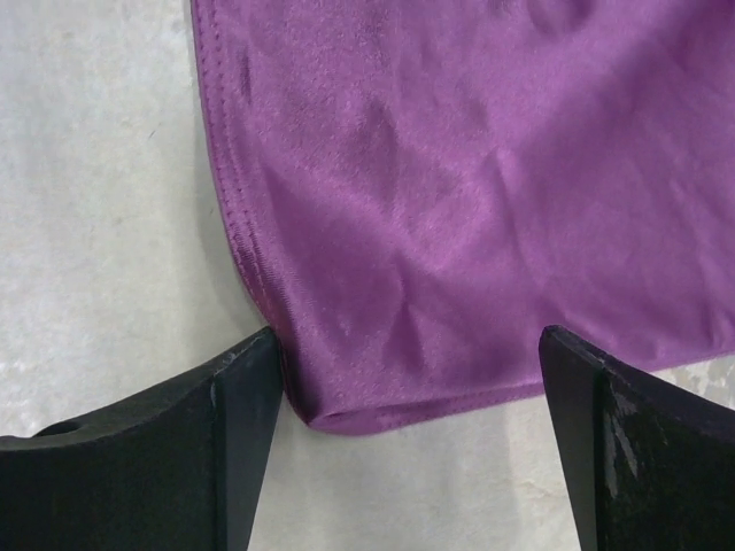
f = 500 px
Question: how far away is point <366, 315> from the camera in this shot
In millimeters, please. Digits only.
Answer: 159

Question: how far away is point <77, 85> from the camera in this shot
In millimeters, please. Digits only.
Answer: 137

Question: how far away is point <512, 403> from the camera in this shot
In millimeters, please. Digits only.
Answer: 183

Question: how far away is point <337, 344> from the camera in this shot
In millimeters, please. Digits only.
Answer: 155

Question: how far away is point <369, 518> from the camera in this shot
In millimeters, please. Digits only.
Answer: 172

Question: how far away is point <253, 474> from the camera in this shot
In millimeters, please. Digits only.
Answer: 121

